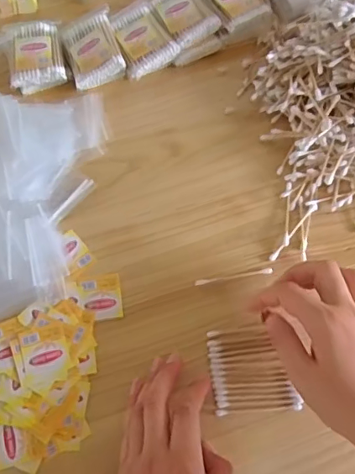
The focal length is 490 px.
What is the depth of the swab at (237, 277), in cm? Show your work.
Endpoints: (194, 283), (273, 270)
Actual size: about 7.2 cm
Size in pixels = sqrt((273 - 194)^2 + (283 - 270)^2) = 80 px
Distance from the camera = focal length * actual size / size in pixels = 490 * 7.2 / 80 = 44.1 cm
